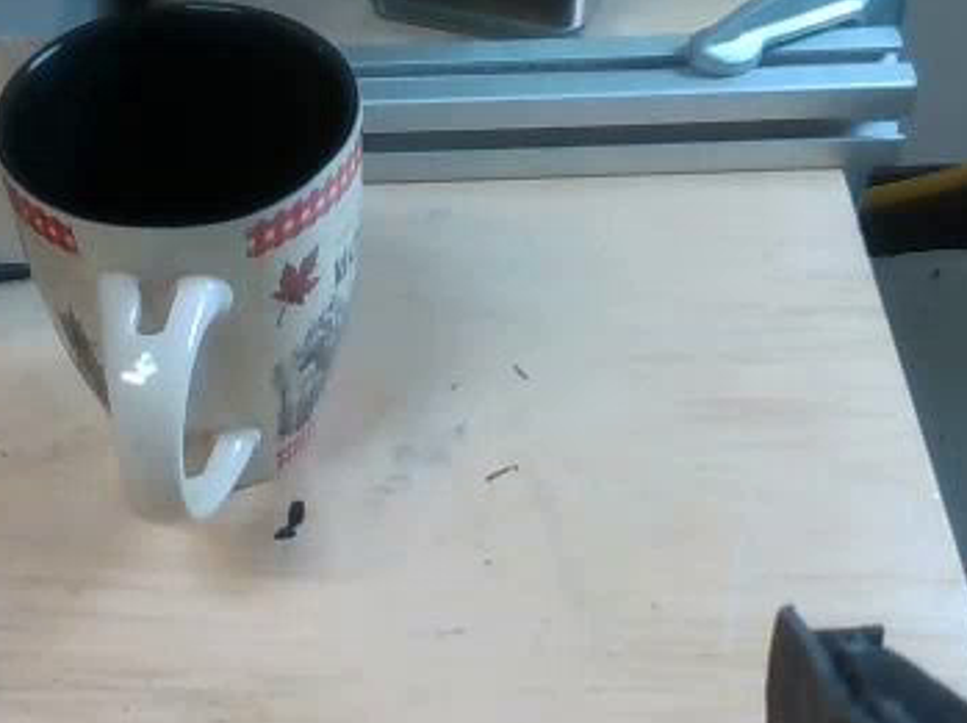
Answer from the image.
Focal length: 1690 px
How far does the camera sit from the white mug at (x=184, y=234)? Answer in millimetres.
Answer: 345 millimetres, roughly.
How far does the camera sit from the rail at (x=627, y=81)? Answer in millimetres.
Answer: 500 millimetres, roughly.
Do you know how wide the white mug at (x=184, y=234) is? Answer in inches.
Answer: Just about 2.9 inches.
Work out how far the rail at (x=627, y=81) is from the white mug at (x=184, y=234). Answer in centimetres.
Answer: 20.3 centimetres
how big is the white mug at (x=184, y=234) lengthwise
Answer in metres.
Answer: It measures roughly 0.120 metres.
